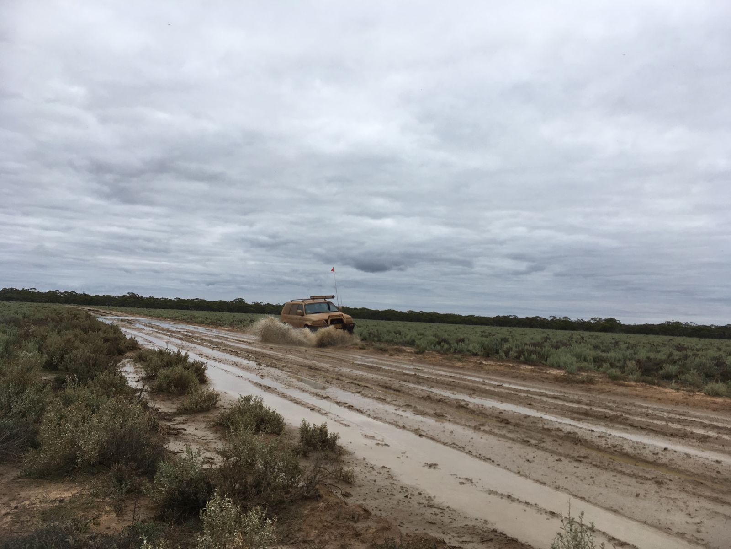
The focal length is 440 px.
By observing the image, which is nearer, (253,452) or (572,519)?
(572,519)

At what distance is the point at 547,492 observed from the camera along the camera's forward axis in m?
4.94

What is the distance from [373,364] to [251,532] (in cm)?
1174

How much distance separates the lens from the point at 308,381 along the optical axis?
11641 mm

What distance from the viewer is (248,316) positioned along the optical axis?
184 feet

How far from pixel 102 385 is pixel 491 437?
708 cm

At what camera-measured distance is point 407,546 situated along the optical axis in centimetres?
350

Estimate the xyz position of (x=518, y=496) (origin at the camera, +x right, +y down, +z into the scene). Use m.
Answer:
(1.69, 2.45, 4.86)

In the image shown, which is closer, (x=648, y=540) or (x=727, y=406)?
(x=648, y=540)

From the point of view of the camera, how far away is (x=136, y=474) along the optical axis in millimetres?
4895

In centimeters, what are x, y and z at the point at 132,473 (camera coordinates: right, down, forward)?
(-254, 217, 480)

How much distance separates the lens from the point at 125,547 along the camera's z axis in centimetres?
331

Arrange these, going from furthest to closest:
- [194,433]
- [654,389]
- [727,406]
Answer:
[654,389] → [727,406] → [194,433]

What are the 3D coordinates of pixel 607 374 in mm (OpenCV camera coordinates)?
(7659, 3140, 13898)

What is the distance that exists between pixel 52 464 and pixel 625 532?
6031 mm

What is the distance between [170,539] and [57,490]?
189 centimetres

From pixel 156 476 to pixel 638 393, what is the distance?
449 inches

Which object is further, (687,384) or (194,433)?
(687,384)

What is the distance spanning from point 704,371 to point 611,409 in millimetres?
7530

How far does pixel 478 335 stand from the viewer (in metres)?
27.4

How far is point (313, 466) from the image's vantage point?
5363 mm

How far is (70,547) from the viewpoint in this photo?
10.5 feet

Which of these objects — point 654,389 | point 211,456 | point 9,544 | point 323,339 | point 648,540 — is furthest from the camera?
point 323,339
